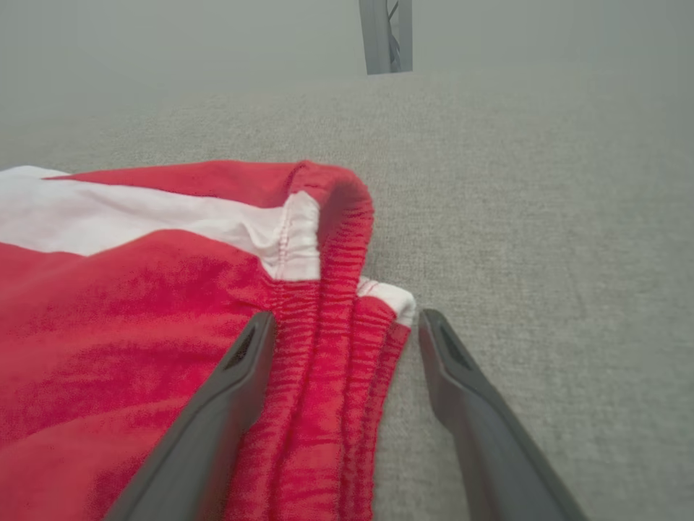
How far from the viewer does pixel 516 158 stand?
0.161 metres

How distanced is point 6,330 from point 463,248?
15.5 centimetres

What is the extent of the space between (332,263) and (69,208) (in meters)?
0.117

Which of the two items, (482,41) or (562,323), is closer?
(562,323)

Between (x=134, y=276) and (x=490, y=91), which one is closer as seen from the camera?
(x=134, y=276)

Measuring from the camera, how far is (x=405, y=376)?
0.099 m

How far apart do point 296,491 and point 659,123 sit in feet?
0.704

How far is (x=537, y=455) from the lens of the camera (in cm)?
6.0

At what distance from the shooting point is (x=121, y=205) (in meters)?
0.141

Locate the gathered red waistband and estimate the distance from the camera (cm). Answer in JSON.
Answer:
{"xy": [335, 346], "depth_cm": 10.0}

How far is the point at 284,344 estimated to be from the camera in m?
0.100

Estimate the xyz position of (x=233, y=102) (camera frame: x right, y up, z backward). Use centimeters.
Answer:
(-8.3, 11.5, -26.6)

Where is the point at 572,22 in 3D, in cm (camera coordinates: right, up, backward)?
(28.5, 30.1, -46.7)

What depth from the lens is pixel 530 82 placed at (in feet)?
0.706

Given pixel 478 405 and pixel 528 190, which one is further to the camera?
pixel 528 190

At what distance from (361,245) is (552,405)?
70mm

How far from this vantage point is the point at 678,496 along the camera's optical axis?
71 mm

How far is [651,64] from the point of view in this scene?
21.5 cm
